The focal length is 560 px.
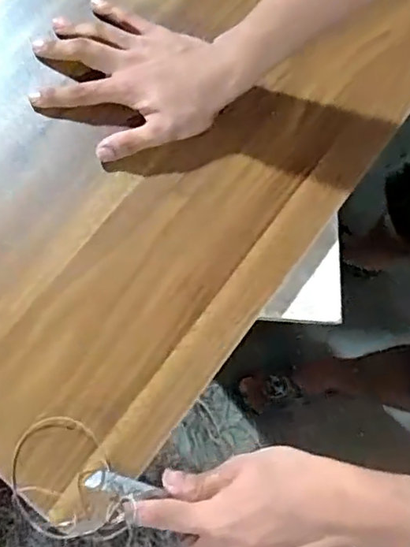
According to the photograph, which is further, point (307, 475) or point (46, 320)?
point (46, 320)

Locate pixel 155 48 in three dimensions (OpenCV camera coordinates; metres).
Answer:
(-0.049, -0.215, 0.513)

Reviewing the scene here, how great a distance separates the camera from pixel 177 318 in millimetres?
494

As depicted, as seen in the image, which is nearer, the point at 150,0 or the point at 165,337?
the point at 165,337

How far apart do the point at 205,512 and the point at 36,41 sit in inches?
17.59

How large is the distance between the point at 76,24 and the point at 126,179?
6.47 inches

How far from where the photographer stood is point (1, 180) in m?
0.497

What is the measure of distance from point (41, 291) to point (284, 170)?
0.828ft

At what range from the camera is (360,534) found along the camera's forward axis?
408mm

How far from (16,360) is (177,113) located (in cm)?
25.9

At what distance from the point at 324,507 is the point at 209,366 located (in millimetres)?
139

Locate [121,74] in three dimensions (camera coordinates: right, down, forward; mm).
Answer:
(-80, -188, 504)

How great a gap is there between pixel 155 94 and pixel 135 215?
0.111 metres

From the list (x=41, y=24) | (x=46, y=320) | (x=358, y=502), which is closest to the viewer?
(x=358, y=502)

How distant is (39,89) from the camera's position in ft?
1.641

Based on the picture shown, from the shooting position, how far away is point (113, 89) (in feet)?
1.656

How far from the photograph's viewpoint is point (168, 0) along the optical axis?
56.0 centimetres

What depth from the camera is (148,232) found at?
19.87 inches

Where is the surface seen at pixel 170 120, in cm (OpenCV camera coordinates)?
(-3.4, -14.0, 49.9)

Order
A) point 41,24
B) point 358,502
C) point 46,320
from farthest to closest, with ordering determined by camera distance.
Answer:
point 41,24 > point 46,320 > point 358,502

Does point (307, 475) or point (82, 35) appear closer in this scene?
point (307, 475)

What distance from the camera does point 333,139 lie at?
55.2 centimetres

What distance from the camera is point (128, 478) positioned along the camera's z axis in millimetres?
457
